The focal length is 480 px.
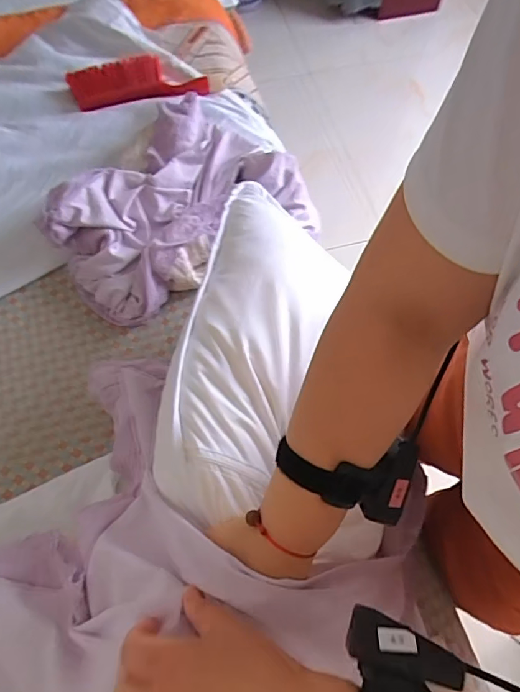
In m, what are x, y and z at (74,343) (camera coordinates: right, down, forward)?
(-0.290, -0.004, 0.753)

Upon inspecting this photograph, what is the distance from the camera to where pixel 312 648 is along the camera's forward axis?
385 millimetres

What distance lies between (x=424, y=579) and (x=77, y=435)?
0.519m

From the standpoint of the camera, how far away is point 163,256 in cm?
74.3

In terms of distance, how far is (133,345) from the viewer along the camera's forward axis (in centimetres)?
75.3

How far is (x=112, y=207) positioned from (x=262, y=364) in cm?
41.5

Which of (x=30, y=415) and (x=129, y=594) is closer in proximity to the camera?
(x=129, y=594)

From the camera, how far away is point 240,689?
31.2 centimetres

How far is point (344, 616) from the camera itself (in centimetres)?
41.1

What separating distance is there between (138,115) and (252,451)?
66.7cm

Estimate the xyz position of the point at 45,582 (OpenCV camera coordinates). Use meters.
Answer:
(-0.229, 0.253, 0.513)

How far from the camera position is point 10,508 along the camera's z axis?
25.34 inches

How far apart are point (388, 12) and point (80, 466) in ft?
6.896

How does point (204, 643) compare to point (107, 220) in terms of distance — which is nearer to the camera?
point (204, 643)

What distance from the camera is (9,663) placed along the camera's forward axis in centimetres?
44.4

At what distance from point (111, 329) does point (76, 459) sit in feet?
0.669

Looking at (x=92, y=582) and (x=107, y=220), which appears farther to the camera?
(x=107, y=220)

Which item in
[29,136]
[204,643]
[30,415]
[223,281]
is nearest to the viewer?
[204,643]

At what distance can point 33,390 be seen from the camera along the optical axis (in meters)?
0.724

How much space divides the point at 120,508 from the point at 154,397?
0.546 ft

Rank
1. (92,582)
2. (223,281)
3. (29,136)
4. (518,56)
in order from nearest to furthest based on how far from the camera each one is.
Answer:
1. (518,56)
2. (92,582)
3. (223,281)
4. (29,136)

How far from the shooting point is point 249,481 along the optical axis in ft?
1.465

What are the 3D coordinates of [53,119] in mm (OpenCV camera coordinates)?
(-363, -399, 847)
